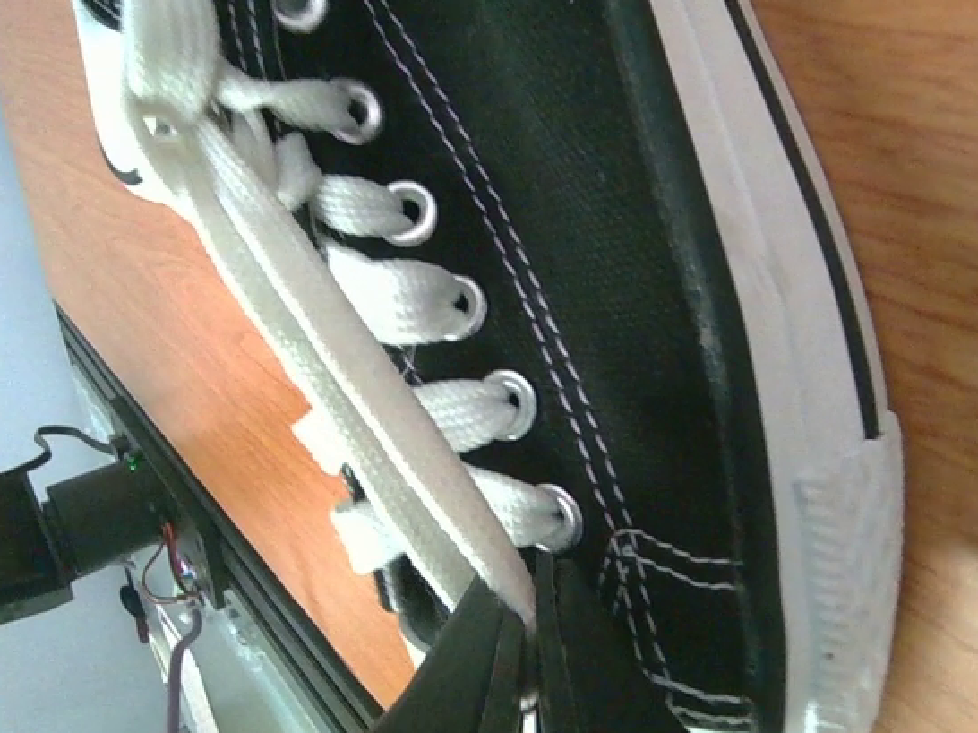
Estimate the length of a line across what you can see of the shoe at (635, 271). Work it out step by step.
Real size ≈ 6.6 cm
Edge pixels: (313, 406), (826, 191)
Size in the image = √((826 - 313)² + (406 - 191)²) = 556 px
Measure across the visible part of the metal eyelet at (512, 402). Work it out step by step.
Real size ≈ 1.0 cm
Edge pixels: (506, 370), (520, 436)
Size in the image = √((520 - 506)² + (436 - 370)²) = 67 px
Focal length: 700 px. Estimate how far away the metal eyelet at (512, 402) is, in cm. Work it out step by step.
Distance = focal length · real size / size in the image = 700 · 1.0 / 67 = 10.4 cm
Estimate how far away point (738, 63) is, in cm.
7.7
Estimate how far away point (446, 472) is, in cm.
8.2
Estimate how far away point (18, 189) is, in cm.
62.1
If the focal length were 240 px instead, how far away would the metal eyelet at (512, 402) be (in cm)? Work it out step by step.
Distance = focal length · real size / size in the image = 240 · 1.0 / 67 = 3.6 cm
